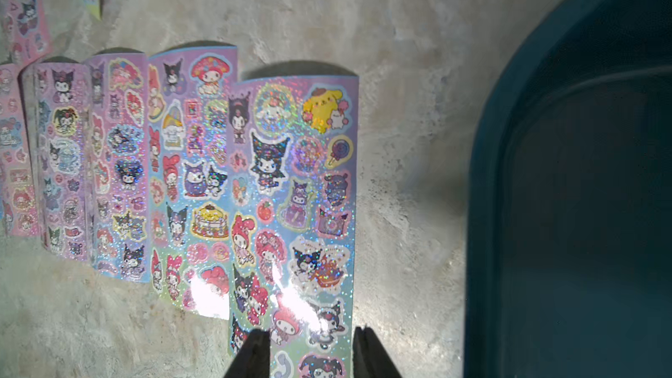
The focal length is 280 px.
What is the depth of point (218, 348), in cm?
20.5
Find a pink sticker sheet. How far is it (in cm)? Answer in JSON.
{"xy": [60, 78], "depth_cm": 25.1}
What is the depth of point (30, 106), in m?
0.28
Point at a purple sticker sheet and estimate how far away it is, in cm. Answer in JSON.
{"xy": [119, 152], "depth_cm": 22.6}
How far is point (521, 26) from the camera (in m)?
0.12
